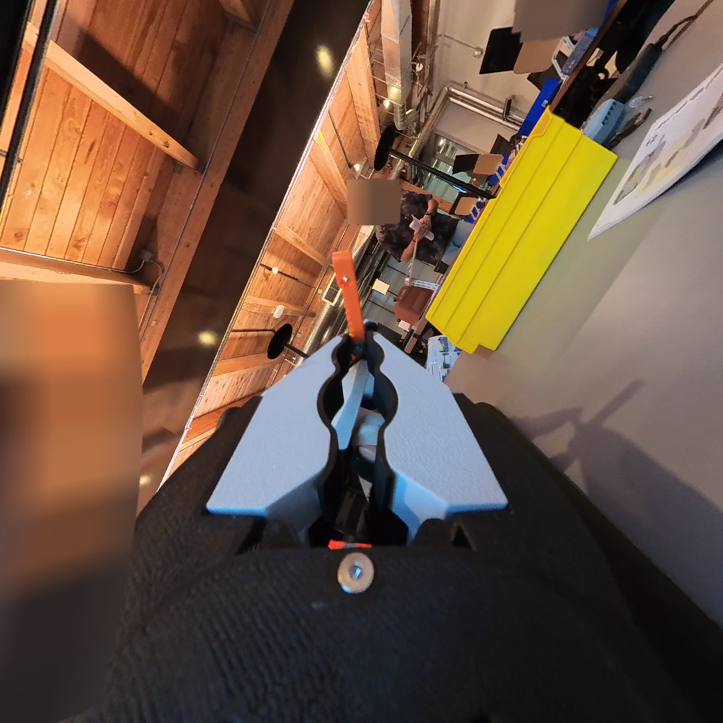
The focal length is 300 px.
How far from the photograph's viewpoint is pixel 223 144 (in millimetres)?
2759

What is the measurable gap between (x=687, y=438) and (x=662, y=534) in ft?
0.130

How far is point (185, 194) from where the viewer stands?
9.379 feet

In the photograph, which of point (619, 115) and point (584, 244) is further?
point (619, 115)

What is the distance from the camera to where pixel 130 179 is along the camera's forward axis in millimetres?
2529

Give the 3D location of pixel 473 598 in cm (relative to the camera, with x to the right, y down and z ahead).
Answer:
(1.7, 3.7, 4.7)

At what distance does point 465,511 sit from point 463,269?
0.381m

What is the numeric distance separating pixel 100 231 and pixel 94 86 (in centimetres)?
107.1

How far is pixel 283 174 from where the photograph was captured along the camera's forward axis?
2.847 m

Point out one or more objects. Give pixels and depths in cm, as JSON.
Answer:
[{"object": "orange toy beam", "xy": [348, 297], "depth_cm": 13.5}, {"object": "booklet", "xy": [665, 156], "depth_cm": 25.0}, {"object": "person", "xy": [414, 231], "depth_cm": 230.1}]

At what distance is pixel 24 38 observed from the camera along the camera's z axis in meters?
1.510

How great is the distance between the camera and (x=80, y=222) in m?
2.347

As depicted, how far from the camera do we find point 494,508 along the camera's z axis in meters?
0.064

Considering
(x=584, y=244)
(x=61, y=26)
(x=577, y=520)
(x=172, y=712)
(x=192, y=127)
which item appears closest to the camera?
(x=172, y=712)

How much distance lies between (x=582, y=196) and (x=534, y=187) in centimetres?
5.8

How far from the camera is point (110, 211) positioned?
2.502 metres

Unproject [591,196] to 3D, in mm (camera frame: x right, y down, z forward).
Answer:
(278, -201, 368)

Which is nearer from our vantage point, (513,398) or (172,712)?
(172,712)
